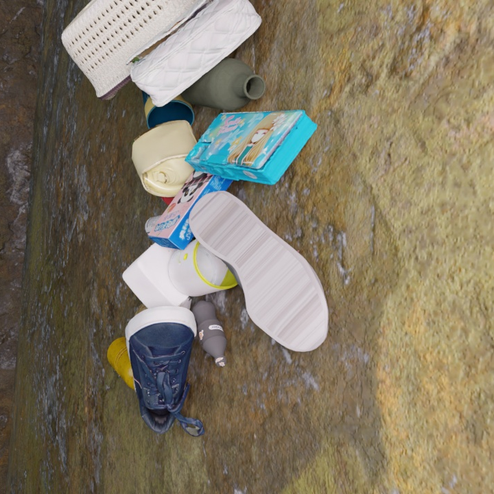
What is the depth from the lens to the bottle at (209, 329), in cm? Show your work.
Edges: (200, 300), (221, 366)
Real size parallel to the image plane ≈ 10.3 cm
Apparent size = sqrt((221 - 200)^2 + (366 - 300)^2) = 69 px
Focal length ≈ 630 px
Depth = focal length * real size / apparent size = 630 * 10.3 / 69 = 94.0 cm
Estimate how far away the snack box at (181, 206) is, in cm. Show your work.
Edges: (218, 176), (158, 244)
Real size parallel to the image plane ≈ 13.4 cm
Apparent size = sqrt((218 - 158)^2 + (244 - 176)^2) = 91 px
Depth = focal length * real size / apparent size = 630 * 13.4 / 91 = 92.8 cm
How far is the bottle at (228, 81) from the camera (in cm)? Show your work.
Edges: (193, 105), (246, 63)
Real size parallel to the image plane ≈ 9.6 cm
Apparent size = sqrt((246 - 193)^2 + (105 - 63)^2) = 68 px
Depth = focal length * real size / apparent size = 630 * 9.6 / 68 = 88.9 cm
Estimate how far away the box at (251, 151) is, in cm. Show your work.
Edges: (190, 151), (303, 147)
Real size parallel to the image plane ≈ 14.8 cm
Apparent size = sqrt((303 - 190)^2 + (151 - 147)^2) = 113 px
Depth = focal length * real size / apparent size = 630 * 14.8 / 113 = 82.5 cm
